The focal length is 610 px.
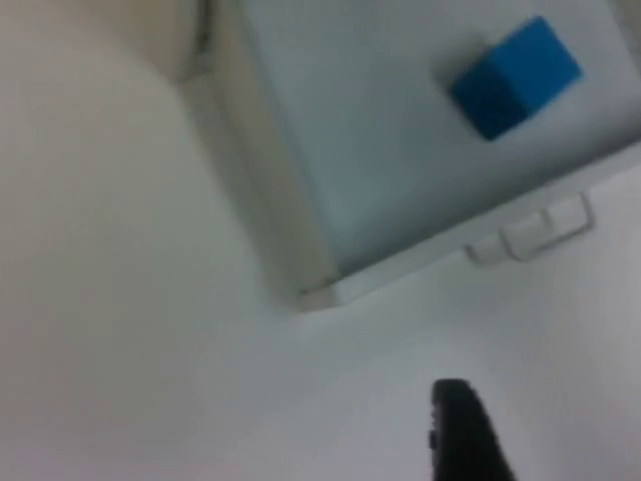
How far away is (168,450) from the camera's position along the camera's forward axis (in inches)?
13.26

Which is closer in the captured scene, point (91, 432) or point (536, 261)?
point (91, 432)

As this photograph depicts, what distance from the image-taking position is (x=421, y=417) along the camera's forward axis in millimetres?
368

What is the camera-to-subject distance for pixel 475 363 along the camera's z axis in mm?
383

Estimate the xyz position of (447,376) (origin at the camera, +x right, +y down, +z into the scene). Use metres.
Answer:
(0.075, 0.077, 0.378)

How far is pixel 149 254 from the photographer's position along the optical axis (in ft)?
1.198

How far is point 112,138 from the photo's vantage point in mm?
382

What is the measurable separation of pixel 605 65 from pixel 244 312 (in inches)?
12.82

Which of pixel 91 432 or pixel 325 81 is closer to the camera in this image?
pixel 91 432

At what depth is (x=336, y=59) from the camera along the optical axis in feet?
1.390

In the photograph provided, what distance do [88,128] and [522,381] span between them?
1.019 feet

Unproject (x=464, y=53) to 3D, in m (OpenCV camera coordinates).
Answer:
(0.100, -0.142, 0.443)

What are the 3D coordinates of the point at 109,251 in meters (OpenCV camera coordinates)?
(-0.126, 0.000, 0.362)

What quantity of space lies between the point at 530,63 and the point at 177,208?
23.1cm

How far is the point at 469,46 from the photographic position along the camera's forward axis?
0.445m

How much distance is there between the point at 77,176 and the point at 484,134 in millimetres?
265

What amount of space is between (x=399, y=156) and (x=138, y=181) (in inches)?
6.64

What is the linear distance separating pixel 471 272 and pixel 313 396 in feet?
0.429

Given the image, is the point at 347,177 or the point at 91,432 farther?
the point at 347,177

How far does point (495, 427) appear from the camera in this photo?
37.6 cm

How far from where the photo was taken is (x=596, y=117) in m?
0.448
